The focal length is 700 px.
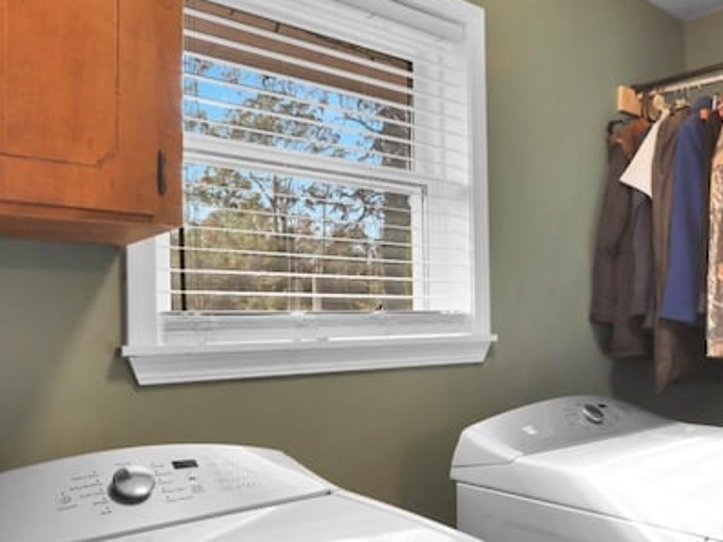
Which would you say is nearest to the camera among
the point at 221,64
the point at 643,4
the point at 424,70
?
the point at 221,64

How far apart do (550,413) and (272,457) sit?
804mm

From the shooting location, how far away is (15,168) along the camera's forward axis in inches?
39.5

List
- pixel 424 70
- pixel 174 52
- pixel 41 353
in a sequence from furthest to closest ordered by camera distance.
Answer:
1. pixel 424 70
2. pixel 41 353
3. pixel 174 52

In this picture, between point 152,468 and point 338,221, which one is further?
point 338,221

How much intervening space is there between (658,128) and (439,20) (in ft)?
2.61

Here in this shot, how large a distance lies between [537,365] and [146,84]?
4.95ft

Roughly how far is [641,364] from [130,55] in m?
2.09

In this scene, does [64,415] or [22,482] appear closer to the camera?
[22,482]

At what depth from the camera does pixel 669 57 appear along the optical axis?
278 centimetres

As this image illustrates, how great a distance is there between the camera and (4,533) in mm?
1078

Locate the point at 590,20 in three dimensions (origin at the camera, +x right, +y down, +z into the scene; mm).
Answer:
(824, -901, 2443)

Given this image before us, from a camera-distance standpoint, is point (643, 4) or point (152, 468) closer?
point (152, 468)

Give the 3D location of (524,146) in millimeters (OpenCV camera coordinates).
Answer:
(526, -399, 2203)

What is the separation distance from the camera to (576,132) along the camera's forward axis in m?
2.35

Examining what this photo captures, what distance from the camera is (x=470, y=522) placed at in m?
1.67

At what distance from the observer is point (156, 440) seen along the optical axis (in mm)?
1500

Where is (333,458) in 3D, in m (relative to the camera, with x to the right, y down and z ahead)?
(-0.07, 0.46, 1.73)

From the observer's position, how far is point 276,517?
3.94 ft

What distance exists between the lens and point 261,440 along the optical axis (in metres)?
1.63

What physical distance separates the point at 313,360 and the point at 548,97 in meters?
1.22

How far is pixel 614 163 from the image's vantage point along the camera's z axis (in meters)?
2.36

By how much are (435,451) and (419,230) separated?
0.63 m
